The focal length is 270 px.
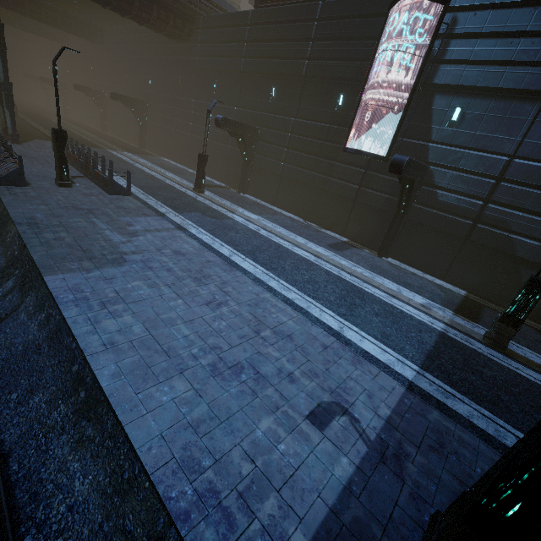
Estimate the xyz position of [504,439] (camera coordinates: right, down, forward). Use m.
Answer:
(4.72, 3.42, 5.46)

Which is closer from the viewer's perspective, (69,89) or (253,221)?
(253,221)

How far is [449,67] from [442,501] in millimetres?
15869

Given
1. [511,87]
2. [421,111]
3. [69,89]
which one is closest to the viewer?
[511,87]

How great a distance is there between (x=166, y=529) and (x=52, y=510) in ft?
5.87

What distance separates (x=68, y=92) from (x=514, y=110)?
202ft

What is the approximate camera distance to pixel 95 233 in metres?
9.35

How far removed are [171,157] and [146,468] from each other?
1202 inches

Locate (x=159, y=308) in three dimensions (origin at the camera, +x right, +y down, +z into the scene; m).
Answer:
(-2.70, 0.93, 6.57)

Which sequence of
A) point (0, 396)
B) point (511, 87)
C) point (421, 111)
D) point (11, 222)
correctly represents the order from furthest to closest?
point (421, 111)
point (511, 87)
point (11, 222)
point (0, 396)

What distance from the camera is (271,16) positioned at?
17.7 m

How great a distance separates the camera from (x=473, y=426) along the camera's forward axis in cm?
559

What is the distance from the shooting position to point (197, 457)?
3852mm

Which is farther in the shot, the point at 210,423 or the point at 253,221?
the point at 253,221

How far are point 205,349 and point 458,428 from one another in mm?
5386

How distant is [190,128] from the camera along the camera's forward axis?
2547 cm

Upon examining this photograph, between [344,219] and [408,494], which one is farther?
[344,219]

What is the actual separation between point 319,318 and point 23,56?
83.0 m

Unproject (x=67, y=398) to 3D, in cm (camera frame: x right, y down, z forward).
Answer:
(-357, 225, 475)

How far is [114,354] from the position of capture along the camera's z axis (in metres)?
5.09

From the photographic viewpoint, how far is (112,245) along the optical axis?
8.89 m

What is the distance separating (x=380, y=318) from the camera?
877cm

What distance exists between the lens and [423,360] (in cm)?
725
